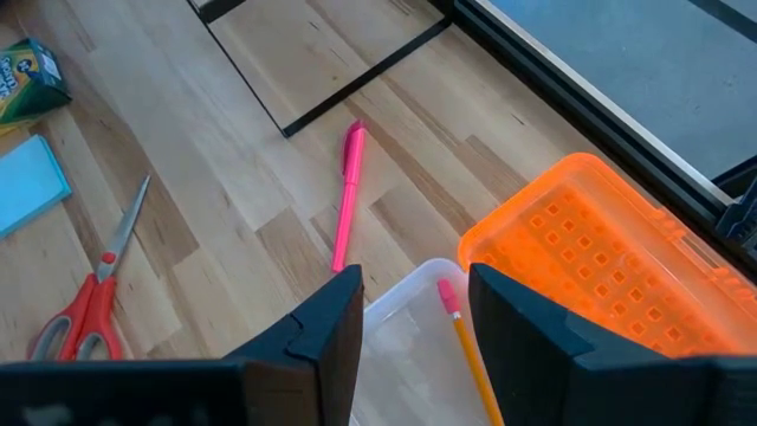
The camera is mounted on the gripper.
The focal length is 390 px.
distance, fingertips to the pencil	19.3 centimeters
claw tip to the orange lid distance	23.9 centimeters
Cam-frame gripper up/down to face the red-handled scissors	Down
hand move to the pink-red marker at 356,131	Left 3.8 centimeters, up 0.4 centimeters, forward 25.4 centimeters
